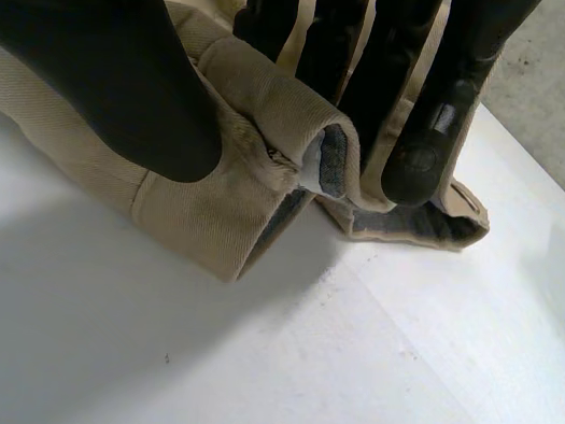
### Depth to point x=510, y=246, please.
approximately 335 mm

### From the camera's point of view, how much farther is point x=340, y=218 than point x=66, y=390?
approximately 107 mm

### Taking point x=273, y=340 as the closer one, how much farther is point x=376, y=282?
approximately 55 mm

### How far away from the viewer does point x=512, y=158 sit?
approximately 528 mm

